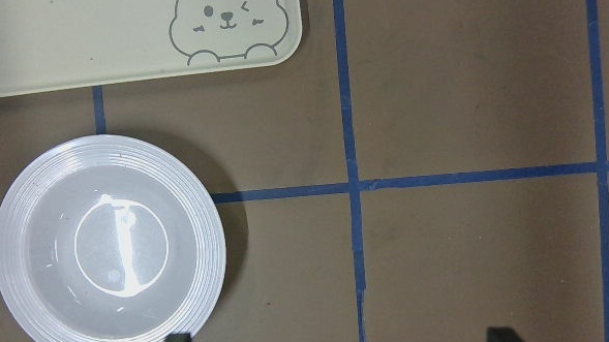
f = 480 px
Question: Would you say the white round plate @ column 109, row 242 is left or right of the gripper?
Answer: left

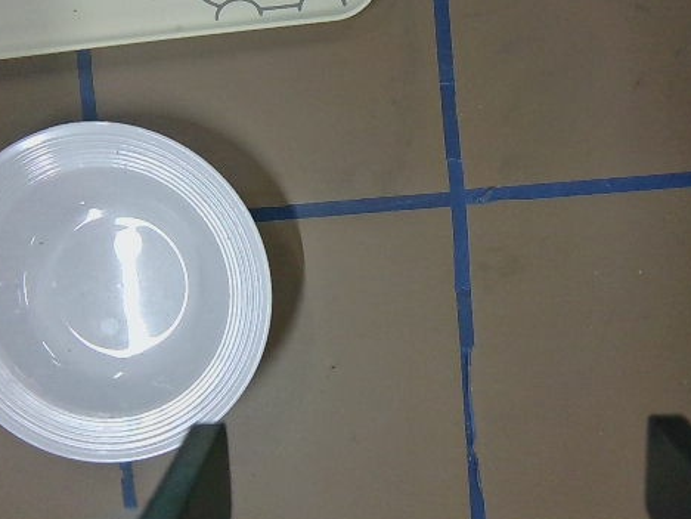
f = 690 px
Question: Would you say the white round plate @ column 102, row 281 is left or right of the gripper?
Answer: left

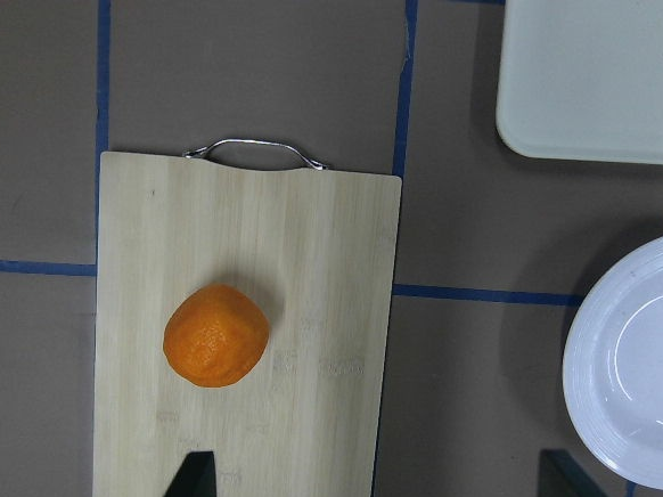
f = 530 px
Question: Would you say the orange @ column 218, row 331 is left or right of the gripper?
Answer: left

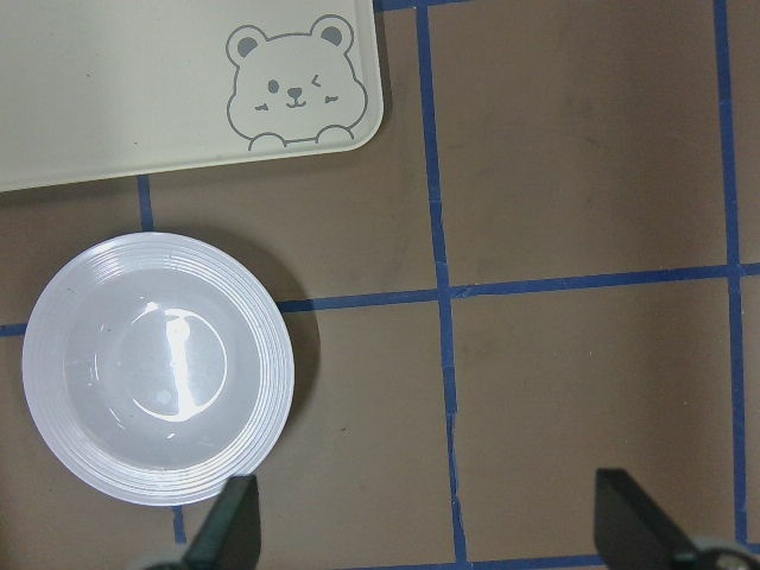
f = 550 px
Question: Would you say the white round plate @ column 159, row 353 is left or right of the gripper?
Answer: left

